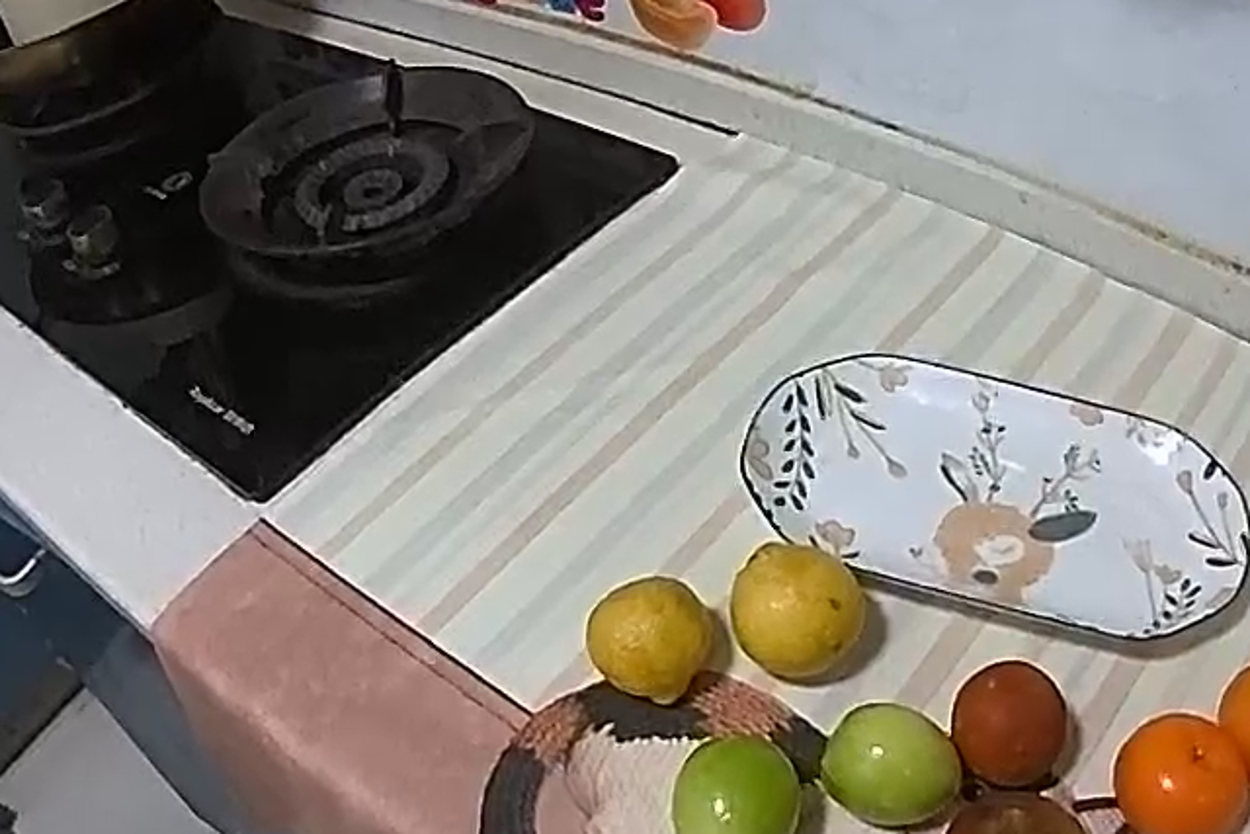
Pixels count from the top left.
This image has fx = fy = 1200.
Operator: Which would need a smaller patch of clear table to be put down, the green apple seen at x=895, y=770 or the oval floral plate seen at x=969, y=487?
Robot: the green apple
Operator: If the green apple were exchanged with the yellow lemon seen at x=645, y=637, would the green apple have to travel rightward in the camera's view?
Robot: no
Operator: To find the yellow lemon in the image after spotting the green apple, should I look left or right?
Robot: left
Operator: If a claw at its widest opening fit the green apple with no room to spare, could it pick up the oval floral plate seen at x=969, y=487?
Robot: no
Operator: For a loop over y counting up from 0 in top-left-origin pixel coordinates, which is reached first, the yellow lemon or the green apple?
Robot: the yellow lemon
